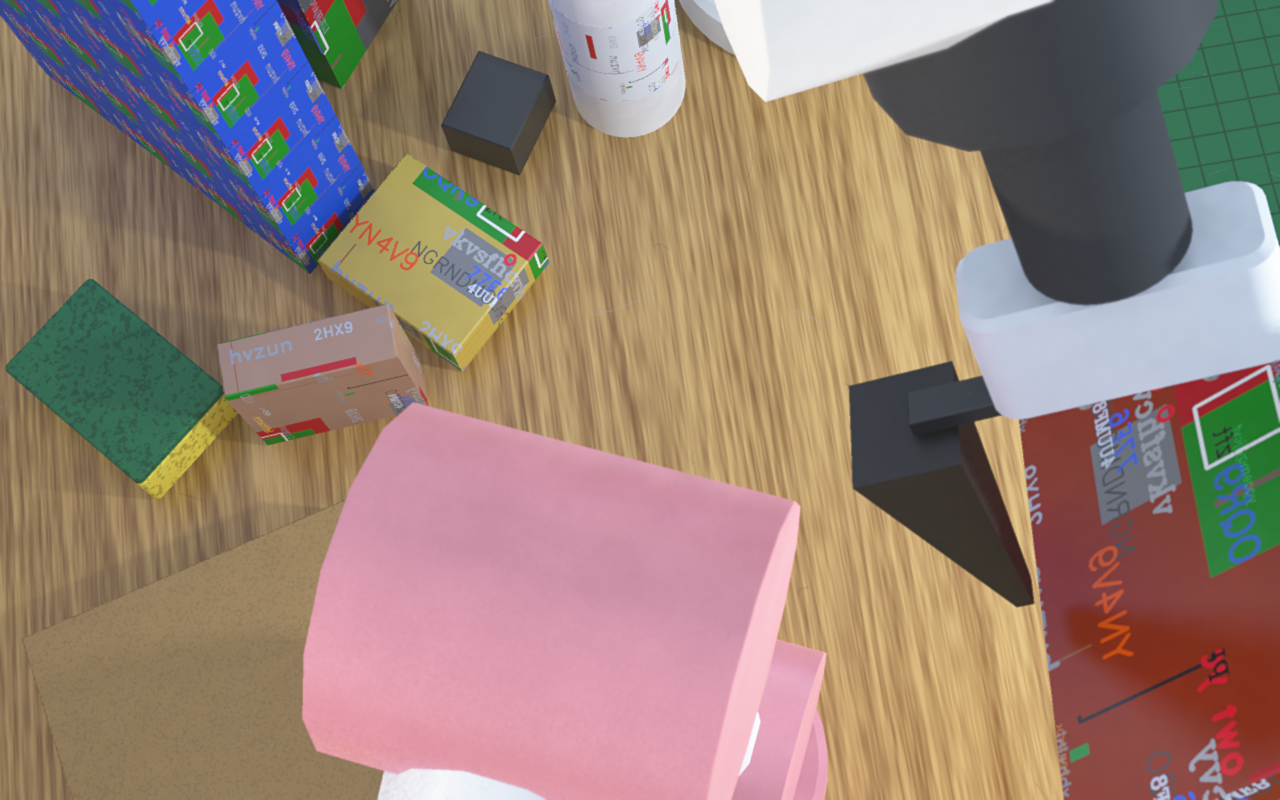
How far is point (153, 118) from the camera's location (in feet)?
3.088

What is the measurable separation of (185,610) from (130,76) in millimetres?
251

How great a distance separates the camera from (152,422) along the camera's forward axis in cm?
95.5

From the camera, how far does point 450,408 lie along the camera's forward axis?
97.9 centimetres

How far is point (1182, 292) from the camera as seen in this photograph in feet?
1.633

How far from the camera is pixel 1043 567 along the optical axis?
0.634 meters

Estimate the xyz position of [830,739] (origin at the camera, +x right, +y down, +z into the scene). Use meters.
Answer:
(0.089, 0.159, 0.909)

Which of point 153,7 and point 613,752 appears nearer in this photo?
point 613,752

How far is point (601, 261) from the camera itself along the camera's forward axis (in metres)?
0.998

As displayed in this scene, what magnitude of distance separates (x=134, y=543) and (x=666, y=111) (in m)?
0.349

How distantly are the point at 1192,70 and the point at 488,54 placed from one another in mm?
1001

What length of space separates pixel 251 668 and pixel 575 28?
0.338 meters

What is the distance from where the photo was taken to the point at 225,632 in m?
0.920

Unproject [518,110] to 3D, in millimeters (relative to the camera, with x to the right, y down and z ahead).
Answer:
(-62, -148, 996)

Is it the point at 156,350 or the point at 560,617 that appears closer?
the point at 560,617

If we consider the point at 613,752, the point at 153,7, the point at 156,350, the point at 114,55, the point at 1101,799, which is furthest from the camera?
the point at 156,350

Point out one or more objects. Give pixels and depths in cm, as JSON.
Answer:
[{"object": "box", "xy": [322, 374], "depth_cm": 91.0}, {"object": "block", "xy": [499, 112], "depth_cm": 99.6}]

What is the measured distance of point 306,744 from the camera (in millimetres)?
900
